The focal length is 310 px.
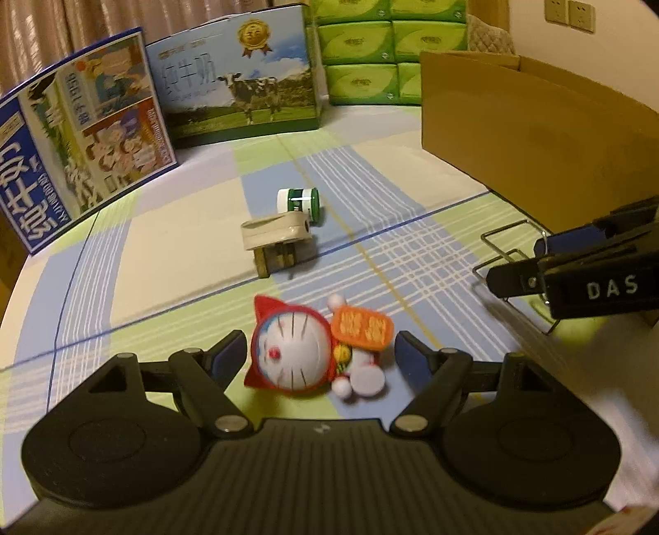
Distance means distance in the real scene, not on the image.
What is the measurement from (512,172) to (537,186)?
31 mm

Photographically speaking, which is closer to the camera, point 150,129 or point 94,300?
point 94,300

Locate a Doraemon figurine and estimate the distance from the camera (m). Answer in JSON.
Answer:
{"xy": [305, 350], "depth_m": 0.131}

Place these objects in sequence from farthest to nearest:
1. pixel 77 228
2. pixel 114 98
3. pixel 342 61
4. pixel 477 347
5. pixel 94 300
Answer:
pixel 342 61, pixel 77 228, pixel 114 98, pixel 94 300, pixel 477 347

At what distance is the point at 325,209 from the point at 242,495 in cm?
26.3

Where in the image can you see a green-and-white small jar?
[301, 204]

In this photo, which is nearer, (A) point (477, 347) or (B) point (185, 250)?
(A) point (477, 347)

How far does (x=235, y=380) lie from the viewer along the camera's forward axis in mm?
170

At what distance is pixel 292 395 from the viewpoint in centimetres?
16.1

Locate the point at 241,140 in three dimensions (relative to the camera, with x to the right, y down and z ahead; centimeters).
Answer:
(-12.7, -19.2, 45.3)

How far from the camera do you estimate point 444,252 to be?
0.230 m

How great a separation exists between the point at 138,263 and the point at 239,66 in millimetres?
313

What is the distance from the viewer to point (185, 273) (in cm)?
24.5

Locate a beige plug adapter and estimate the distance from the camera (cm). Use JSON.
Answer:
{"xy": [276, 239], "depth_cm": 21.3}

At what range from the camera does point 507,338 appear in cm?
16.5

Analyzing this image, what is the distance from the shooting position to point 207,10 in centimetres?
90.0

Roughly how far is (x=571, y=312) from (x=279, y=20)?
0.450 metres

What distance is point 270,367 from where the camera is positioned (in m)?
0.132

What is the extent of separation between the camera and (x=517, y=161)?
233 mm

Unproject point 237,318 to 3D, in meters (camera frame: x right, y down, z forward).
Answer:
(-0.059, 0.040, 0.207)
